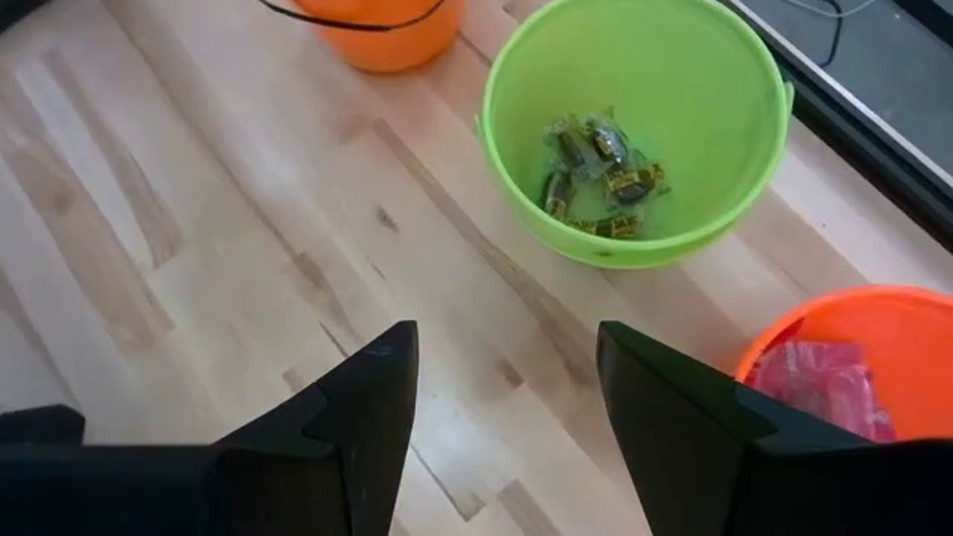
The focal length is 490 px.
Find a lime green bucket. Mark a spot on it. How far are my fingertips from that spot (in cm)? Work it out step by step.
Where the fingertips would meet: pixel (521, 350), depth ≈ 10.9 cm
Lime green bucket: pixel (641, 125), depth ≈ 34.4 cm
Forward = object depth - fingertip depth = 34.4 - 10.9 = 23.5 cm
Right of the fingertips ≈ 10.8 cm
Down from the fingertips ≈ -12.0 cm
Straight-line distance = sqrt(forward^2 + right^2 + down^2) = sqrt(23.5^2 + 10.8^2 + (-12.0)^2) = 28.5 cm
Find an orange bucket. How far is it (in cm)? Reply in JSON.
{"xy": [870, 355], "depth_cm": 26.5}
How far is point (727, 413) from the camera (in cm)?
6.7
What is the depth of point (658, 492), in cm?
8.2
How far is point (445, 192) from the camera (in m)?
0.361
